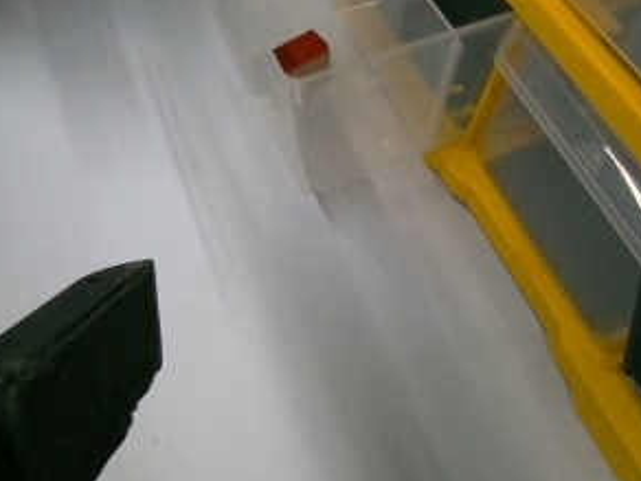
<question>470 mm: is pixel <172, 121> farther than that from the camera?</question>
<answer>no</answer>
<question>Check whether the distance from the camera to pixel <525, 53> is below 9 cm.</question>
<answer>no</answer>
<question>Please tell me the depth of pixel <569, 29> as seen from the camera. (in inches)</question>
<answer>5.9 in</answer>
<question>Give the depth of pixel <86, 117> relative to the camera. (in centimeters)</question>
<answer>28.6 cm</answer>
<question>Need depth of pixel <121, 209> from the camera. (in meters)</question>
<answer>0.259 m</answer>
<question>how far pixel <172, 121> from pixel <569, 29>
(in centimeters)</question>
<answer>21.5 cm</answer>
